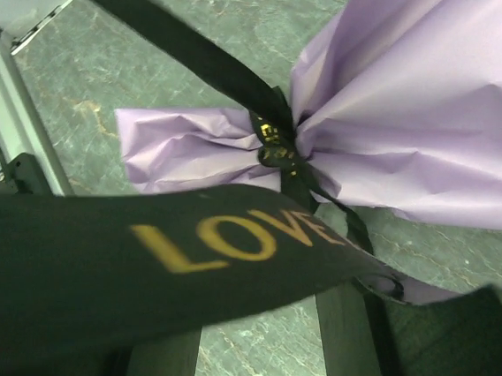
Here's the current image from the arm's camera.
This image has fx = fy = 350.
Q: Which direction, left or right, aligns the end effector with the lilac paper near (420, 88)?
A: Right
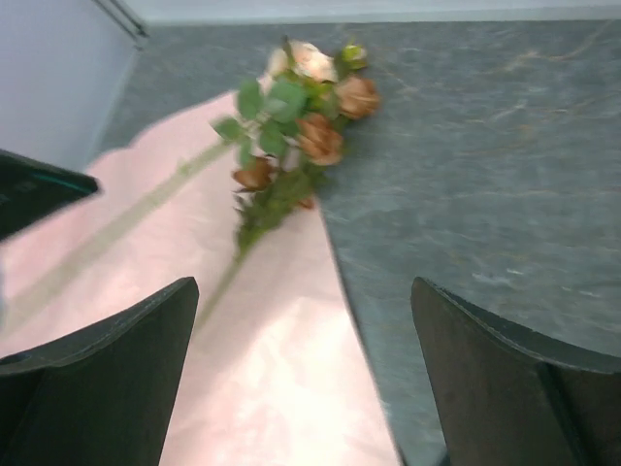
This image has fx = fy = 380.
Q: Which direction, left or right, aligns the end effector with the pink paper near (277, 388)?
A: Left
